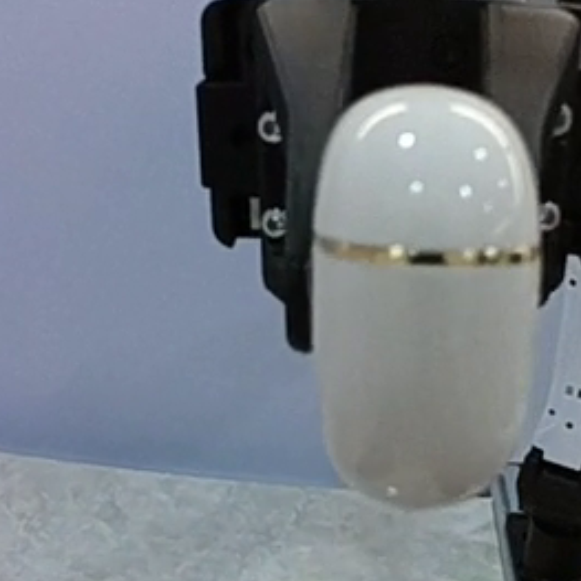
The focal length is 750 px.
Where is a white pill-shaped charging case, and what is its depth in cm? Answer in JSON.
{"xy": [427, 188], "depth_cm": 7.8}
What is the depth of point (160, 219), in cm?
80.1
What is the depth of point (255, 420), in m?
0.87
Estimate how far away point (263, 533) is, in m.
0.73
